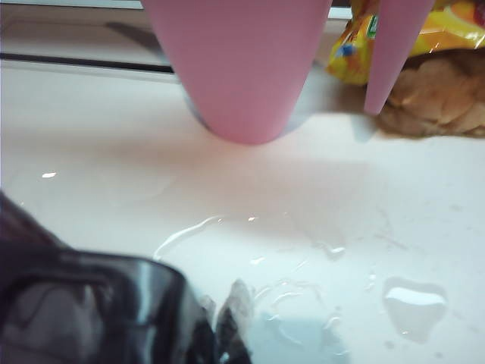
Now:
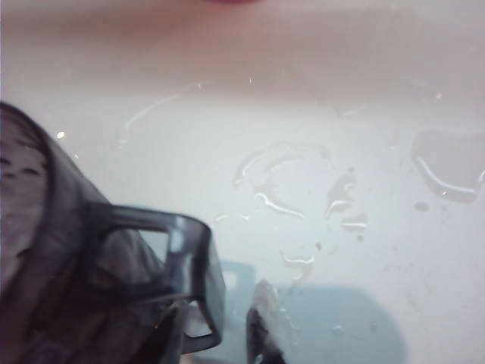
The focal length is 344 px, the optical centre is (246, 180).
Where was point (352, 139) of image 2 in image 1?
[339, 280]
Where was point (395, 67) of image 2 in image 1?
[371, 216]
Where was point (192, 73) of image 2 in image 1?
[213, 206]
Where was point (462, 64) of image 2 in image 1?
[421, 218]
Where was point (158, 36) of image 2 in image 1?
[185, 167]
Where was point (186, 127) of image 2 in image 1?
[210, 258]
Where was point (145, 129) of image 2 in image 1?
[177, 257]
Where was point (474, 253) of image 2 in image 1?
out of view
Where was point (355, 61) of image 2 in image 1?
[341, 208]
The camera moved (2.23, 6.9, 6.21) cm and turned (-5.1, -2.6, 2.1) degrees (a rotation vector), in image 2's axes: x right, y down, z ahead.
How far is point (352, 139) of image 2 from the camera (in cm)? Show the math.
Same point in image 1: (339, 280)
Lens distortion: small
Without the rotation = (339, 280) rotated by (5.1, 2.6, -2.1) degrees = (357, 245)
Disparity in y = 245 - 139 = 106 px
Pixels from centre = 245 - 180 = 65 px
Depth = (focal length · move down - pixels from centre · move ahead) / disparity = (344 · 6.9 - 65 · 6.21) / 106 = (2373.6 - 403.65) / 106 = 1969.95 / 106 = 18.6 cm
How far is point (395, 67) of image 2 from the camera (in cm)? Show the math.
Same point in image 1: (371, 216)
Lens distortion: small
Without the rotation = (371, 216) rotated by (5.1, 2.6, -2.1) degrees = (389, 181)
Disparity in y = 181 - 67 = 114 px
Pixels from centre = 181 - 180 = 1 px
Depth = (focal length · move down - pixels from centre · move ahead) / disparity = (344 · 6.9 - 1 · 6.21) / 114 = (2373.6 - 6.21) / 114 = 2367.39 / 114 = 20.8 cm
